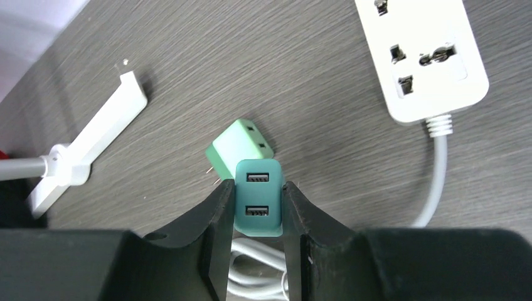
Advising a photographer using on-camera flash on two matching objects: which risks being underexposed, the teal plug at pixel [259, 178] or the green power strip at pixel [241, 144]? The green power strip.
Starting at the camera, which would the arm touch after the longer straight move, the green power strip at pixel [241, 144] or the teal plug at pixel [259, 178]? The green power strip.
